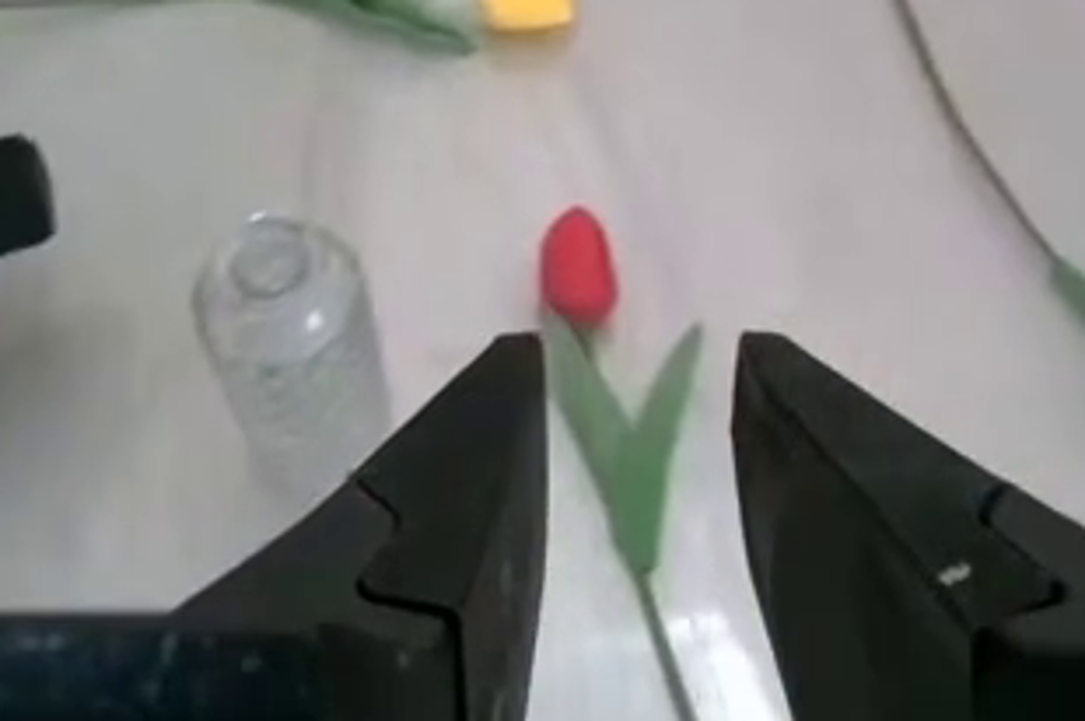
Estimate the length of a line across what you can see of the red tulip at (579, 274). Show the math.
True size ≈ 4.9 cm
Endpoints: (579, 208), (579, 327)
Size in pixels = 327 - 208 = 119 px
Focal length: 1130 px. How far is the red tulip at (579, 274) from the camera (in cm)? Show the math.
Depth = focal length × true size / size in pixels = 1130 × 4.9 / 119 = 46.5 cm
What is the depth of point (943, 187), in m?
0.520
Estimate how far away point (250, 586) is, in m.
0.060
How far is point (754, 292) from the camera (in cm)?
48.5
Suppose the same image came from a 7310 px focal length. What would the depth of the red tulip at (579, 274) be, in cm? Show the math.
Depth = focal length × true size / size in pixels = 7310 × 4.9 / 119 = 301.0 cm
